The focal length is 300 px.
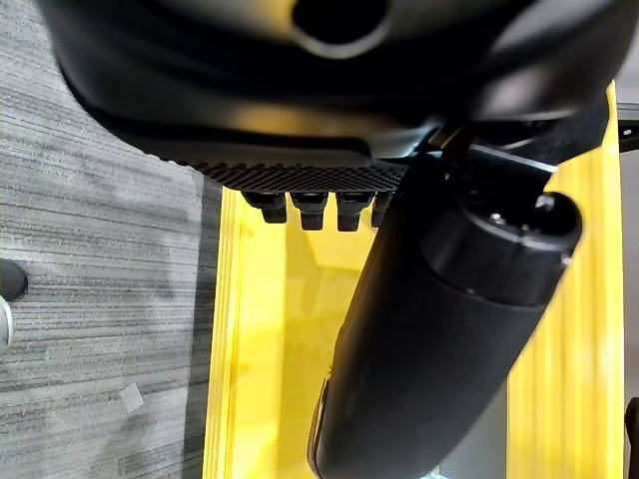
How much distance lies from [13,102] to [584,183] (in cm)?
65.0

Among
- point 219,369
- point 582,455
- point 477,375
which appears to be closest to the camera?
point 477,375

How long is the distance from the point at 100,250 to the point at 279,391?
345mm

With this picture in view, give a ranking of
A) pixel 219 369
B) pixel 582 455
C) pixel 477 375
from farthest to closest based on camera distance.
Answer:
pixel 219 369 > pixel 582 455 > pixel 477 375

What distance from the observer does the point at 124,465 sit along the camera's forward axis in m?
0.468

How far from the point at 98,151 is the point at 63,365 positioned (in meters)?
0.320

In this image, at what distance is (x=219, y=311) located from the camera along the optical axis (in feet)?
1.376

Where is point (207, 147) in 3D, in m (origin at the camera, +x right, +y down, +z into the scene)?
(-0.026, -0.021, 0.062)

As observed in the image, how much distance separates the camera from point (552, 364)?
0.161 m

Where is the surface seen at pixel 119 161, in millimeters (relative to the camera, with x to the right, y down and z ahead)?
(-341, -144, 478)

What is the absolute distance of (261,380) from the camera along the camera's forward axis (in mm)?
416

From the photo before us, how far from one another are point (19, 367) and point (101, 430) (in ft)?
0.477

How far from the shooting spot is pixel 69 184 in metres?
0.440

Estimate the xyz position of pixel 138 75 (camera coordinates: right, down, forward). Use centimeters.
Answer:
(-2.9, -2.6, 4.5)

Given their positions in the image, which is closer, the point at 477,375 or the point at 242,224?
the point at 477,375

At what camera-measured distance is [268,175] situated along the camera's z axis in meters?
0.085

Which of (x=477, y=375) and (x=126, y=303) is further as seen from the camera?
(x=126, y=303)

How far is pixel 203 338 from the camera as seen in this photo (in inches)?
21.72

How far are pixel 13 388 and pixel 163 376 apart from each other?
0.184 meters

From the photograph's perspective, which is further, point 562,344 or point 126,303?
point 126,303

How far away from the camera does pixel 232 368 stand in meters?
0.394

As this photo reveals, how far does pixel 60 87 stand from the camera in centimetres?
44.1

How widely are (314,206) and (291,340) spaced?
1.129ft
